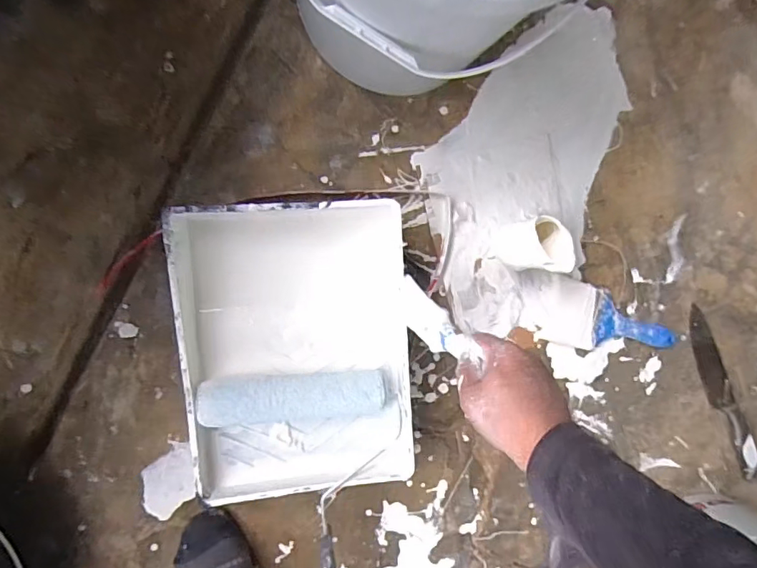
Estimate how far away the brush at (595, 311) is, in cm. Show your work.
Edges: (519, 297), (676, 341)
Real span parallel to the image plane: about 25.1 cm
Apparent span = sqrt((676 - 519)^2 + (341 - 297)^2) = 163 px
Focal length: about 490 px
Distance = focal length * real span / apparent span = 490 * 25.1 / 163 = 75.5 cm
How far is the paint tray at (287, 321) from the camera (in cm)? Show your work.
Edges: (283, 204), (283, 496)
Real span parallel to the image plane: about 38.3 cm
Apparent span = 496 - 204 = 292 px
Distance = focal length * real span / apparent span = 490 * 38.3 / 292 = 64.3 cm
